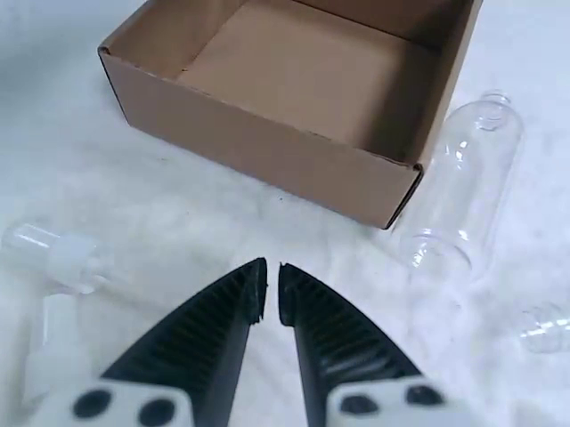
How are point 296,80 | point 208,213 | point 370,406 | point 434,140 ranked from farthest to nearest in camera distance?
point 296,80 → point 208,213 → point 434,140 → point 370,406

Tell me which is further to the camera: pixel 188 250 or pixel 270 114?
pixel 270 114

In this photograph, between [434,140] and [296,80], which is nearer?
[434,140]

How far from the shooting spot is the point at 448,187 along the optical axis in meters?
0.223

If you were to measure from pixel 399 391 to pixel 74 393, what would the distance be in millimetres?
62

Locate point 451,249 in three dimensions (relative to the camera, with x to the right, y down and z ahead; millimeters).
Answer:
(82, 18, 207)

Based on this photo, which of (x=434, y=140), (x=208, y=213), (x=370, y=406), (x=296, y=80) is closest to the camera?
(x=370, y=406)

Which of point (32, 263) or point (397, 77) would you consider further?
point (397, 77)

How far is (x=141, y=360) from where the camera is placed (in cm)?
9.1

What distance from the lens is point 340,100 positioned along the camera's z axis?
0.832 feet

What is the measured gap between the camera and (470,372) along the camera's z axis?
17.7 cm

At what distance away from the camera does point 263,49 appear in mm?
268

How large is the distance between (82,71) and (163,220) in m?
0.114

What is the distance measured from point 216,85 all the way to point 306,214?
10.4 cm

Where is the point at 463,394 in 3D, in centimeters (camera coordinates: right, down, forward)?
(7.4, 7.8, 17.5)

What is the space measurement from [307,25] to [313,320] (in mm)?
238

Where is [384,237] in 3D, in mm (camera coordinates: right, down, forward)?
(47, 13, 207)

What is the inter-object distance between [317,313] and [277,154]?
9.3 centimetres

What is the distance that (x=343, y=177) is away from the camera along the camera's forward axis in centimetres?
17.8

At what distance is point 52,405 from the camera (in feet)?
0.241

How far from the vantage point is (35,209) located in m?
0.196

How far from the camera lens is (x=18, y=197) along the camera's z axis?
0.198m

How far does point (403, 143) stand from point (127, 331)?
17.7 cm
